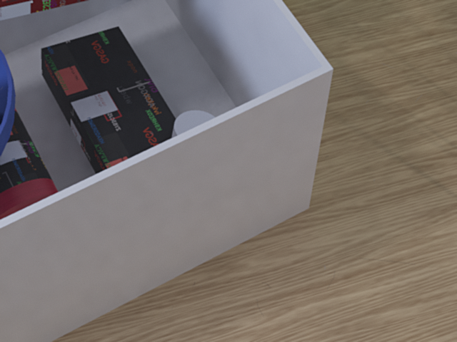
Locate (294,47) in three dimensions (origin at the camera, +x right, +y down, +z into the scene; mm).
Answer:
(47, -89, 593)

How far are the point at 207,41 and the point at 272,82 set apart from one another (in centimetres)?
14.2

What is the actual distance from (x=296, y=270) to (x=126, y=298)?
0.149 m

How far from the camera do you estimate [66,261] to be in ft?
1.936

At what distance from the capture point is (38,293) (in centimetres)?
61.0

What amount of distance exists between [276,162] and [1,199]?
21.7cm

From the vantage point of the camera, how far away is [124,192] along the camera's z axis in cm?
55.2

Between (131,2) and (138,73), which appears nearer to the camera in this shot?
(138,73)

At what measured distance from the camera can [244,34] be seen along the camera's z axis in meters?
0.681

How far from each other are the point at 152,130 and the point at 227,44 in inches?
4.00

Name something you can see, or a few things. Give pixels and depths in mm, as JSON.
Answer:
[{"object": "box", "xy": [106, 97], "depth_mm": 755}]

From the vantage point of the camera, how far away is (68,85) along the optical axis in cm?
75.5

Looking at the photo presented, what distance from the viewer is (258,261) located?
0.731 meters

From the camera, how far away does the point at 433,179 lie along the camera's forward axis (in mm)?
768

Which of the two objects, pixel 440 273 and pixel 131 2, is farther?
pixel 131 2

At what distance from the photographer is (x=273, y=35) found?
2.039ft

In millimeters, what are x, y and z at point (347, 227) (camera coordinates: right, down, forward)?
(107, 51, 745)

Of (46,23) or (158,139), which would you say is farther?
(46,23)
